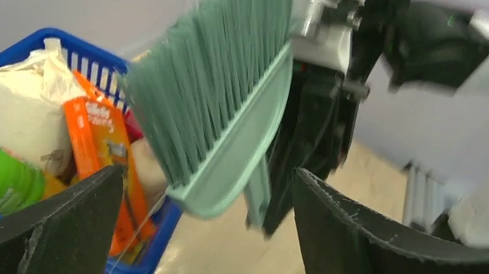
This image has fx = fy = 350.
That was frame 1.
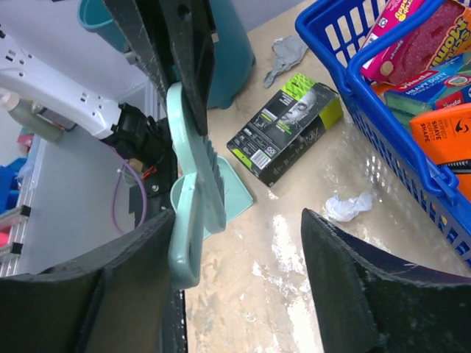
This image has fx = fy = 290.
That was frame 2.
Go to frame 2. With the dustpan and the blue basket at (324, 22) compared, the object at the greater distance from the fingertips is the blue basket.
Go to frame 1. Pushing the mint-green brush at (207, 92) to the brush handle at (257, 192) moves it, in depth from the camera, farther
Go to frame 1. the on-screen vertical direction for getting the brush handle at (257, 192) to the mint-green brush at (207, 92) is up
